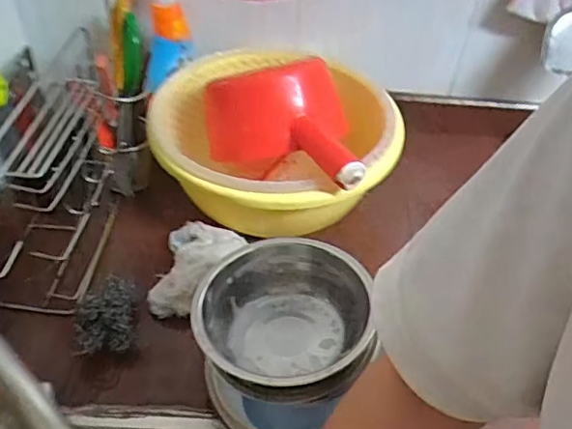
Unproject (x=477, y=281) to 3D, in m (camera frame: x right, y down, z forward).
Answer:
(0.101, 0.035, 0.283)

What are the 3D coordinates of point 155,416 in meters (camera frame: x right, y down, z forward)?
(-0.129, 0.200, 0.532)

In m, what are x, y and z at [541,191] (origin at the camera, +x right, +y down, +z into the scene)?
(0.116, -0.010, 0.245)

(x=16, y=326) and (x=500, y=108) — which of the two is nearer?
(x=16, y=326)

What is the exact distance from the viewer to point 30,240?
0.689m

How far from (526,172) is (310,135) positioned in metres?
0.366

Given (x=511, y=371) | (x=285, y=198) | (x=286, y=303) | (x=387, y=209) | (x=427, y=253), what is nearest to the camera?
(x=511, y=371)

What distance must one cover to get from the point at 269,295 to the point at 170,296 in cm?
13.8

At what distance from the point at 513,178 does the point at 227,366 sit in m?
0.255

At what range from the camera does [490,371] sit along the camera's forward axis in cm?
28.2

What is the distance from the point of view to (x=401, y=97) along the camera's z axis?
0.838m

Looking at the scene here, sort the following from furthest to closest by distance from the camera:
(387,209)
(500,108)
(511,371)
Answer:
(500,108), (387,209), (511,371)

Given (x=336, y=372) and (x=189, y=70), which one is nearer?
(x=336, y=372)

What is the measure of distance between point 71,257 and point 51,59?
261 millimetres

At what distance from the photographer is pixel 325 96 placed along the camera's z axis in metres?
0.682

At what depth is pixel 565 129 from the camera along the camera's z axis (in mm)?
238

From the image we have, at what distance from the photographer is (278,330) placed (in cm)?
50.4

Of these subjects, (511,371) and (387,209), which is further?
(387,209)

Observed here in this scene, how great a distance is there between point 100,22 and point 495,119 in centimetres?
61.9

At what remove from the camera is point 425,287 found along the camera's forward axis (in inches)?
12.51

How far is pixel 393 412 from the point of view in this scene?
1.100 feet

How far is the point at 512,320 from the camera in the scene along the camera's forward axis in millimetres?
266

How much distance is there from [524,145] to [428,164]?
67.2cm
